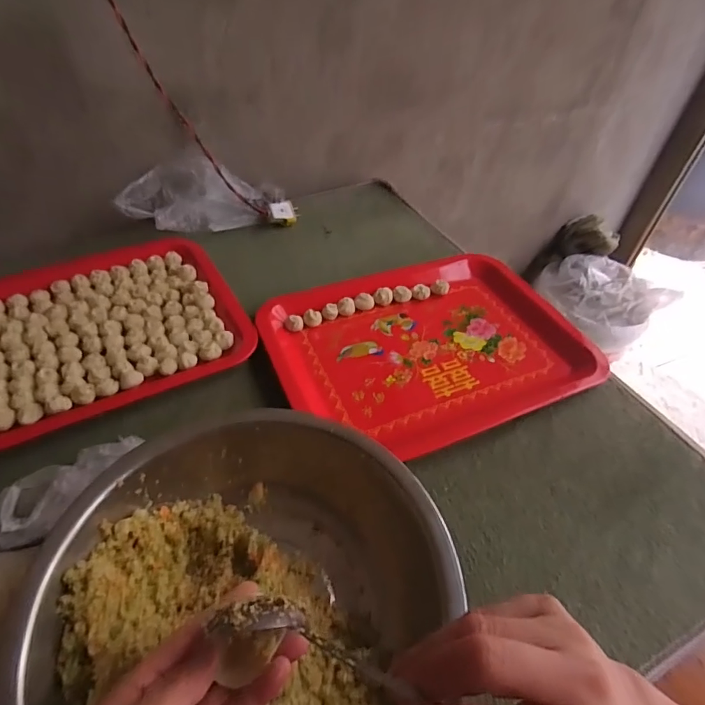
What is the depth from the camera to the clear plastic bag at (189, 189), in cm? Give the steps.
Edge pixels: (114, 204), (284, 197)
Physical size parallel to the image plane ≈ 25.9 cm
Size in the image = √((284 - 114)² + (204 - 197)²) = 170 px
Focal length ≈ 450 px
Depth = focal length × physical size / size in the image = 450 × 25.9 / 170 = 68.6 cm
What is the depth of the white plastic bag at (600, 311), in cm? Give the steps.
Edge pixels: (551, 263), (636, 340)
Physical size parallel to the image plane ≈ 30.8 cm
Size in the image = √((636 - 551)² + (340 - 263)²) = 115 px
Depth = focal length × physical size / size in the image = 450 × 30.8 / 115 = 120.5 cm
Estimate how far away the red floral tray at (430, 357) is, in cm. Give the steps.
Edge pixels: (288, 404), (584, 335)
Physical size parallel to the image plane ≈ 37.8 cm
Size in the image = √((584 - 288)² + (404 - 335)²) = 304 px
Depth = focal length × physical size / size in the image = 450 × 37.8 / 304 = 56.0 cm
